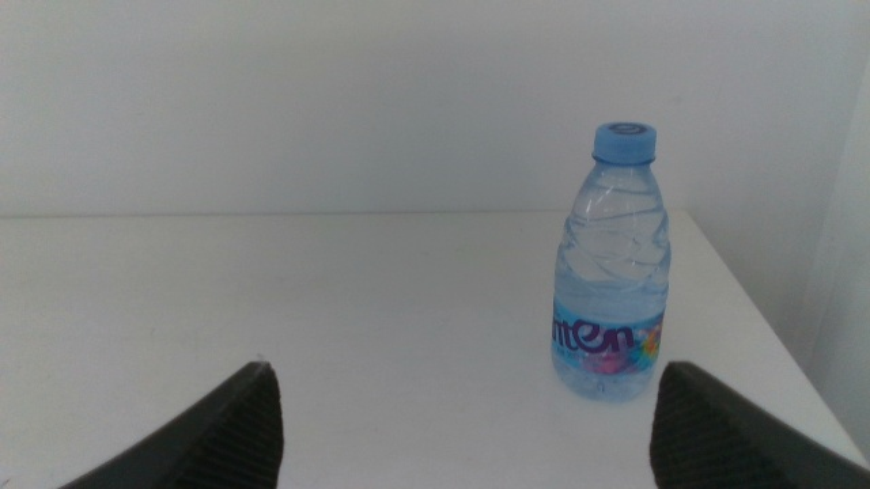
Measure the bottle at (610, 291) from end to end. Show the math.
Physical size ≈ 16.4 cm
Edges: (605, 399), (620, 122)
Apparent size = √((620 − 605)² + (399 − 122)²) = 277 px
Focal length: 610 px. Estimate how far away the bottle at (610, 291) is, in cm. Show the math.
Distance = focal length × physical size ÷ apparent size = 610 × 16.4 ÷ 277 = 36.1 cm
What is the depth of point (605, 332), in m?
0.349
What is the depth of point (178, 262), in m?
0.556
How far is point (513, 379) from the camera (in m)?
0.406
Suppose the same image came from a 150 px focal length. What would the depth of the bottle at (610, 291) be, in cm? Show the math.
Distance = focal length × physical size ÷ apparent size = 150 × 16.4 ÷ 277 = 8.9 cm
